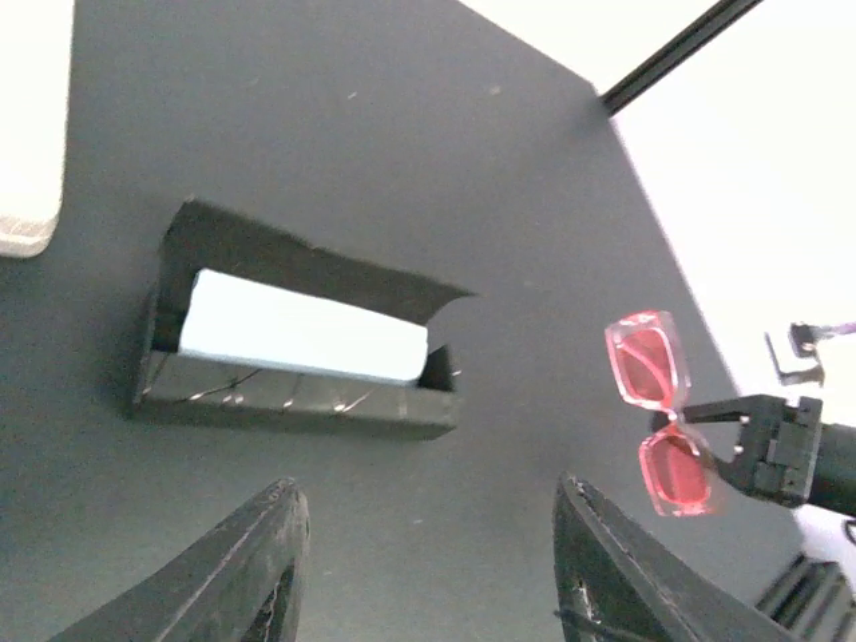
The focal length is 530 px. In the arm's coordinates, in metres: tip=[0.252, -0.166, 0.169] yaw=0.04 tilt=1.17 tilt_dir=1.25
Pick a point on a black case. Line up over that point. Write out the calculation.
Black case: at (179, 388)
Spot straight below the gripper: (163, 590)
Error right in the image: about -0.021 m, ignoring height (the point only appears right of the landing spot because of the viewpoint)
Error up in the image: about 0.068 m
Image right, in the arm's axes = (cos(yaw), sin(yaw)) = (cos(0.04), sin(0.04)) = (0.999, 0.040)
Image up, in the arm's axes = (-sin(yaw), cos(yaw)) = (-0.040, 0.999)
Move = error right * image right + error up * image up = -0.021 * (0.999, 0.040) + 0.068 * (-0.040, 0.999) = (-0.024, 0.067) m
Target = tip + move = (0.252, -0.166) + (-0.024, 0.067) = (0.228, -0.099) m
Distance to move = sqrt((-0.024)^2 + 0.067^2) = 0.071 m
Lined up to begin with (within 0.02 m)? 0.071 >= 0.02, so no
